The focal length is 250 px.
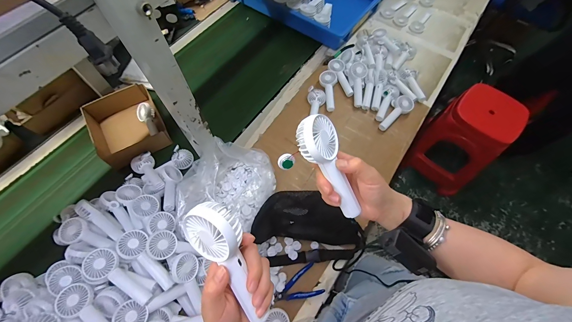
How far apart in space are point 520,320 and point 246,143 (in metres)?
0.66

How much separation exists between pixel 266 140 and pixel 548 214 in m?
1.68

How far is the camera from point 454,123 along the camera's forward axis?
1133 millimetres

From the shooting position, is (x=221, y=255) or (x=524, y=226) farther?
(x=524, y=226)

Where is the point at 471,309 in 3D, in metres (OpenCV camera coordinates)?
(0.153, 0.122, 0.207)

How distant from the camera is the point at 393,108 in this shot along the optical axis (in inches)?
31.39

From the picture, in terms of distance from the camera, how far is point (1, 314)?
1.537 feet

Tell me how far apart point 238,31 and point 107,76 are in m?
0.50

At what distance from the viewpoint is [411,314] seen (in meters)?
0.23

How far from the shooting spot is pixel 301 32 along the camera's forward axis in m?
0.94

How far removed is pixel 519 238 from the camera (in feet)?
4.35

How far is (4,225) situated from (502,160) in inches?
87.88

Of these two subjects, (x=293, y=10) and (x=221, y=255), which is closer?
(x=221, y=255)

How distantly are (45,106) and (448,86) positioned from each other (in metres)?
1.94

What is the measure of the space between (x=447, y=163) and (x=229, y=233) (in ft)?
4.54

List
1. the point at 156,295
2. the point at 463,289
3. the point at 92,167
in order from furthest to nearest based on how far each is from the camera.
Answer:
the point at 92,167 → the point at 156,295 → the point at 463,289

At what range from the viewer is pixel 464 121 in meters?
1.10

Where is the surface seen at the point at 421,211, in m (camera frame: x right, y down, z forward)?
(0.176, 0.066, 0.328)

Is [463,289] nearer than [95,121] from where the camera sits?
Yes

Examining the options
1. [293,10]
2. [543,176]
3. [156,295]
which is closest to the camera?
[156,295]

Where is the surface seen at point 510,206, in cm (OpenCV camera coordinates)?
(125.9, 25.3, 141.1)

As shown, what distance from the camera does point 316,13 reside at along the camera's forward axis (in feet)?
2.95

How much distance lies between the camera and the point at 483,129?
1.08 meters
